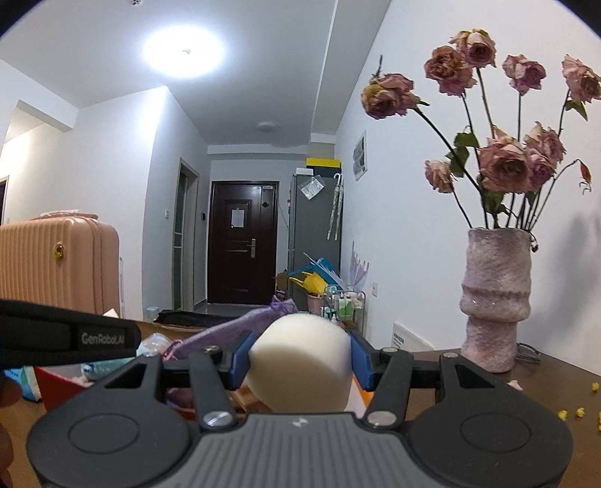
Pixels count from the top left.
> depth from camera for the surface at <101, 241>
15.4 in.
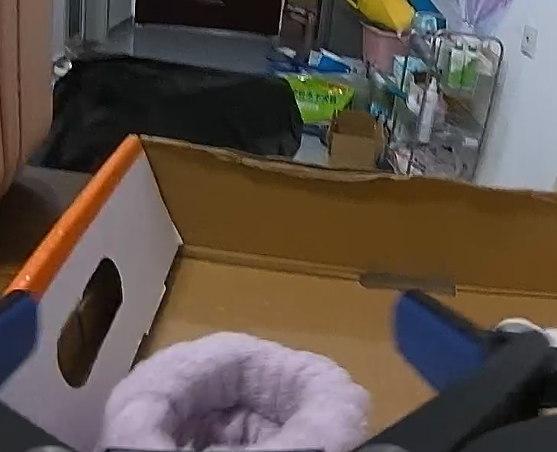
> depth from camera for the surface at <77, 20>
129.4 in.
